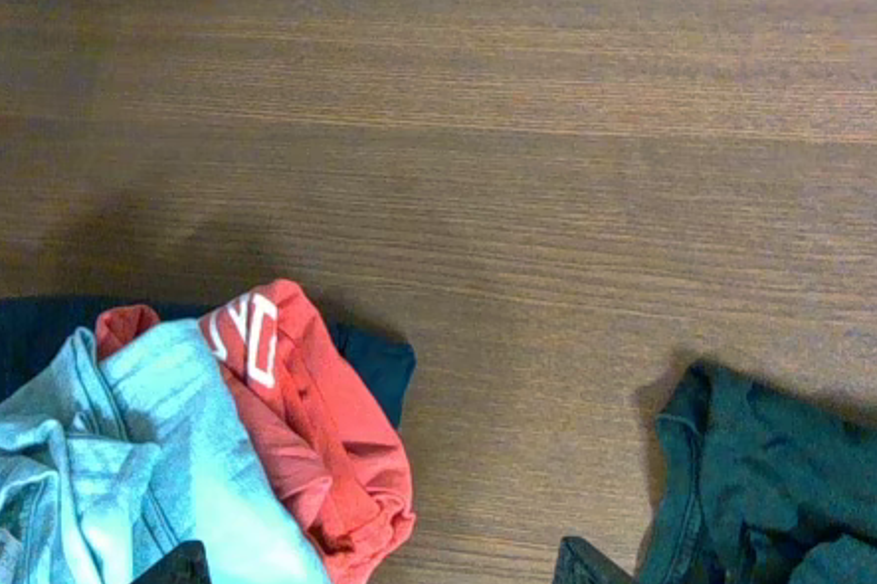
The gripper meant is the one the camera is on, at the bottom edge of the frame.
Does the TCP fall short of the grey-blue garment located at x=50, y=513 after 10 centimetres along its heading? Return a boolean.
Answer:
true
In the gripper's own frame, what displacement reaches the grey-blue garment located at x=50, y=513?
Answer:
14.2 centimetres left, 11.0 centimetres down and 14.0 centimetres forward
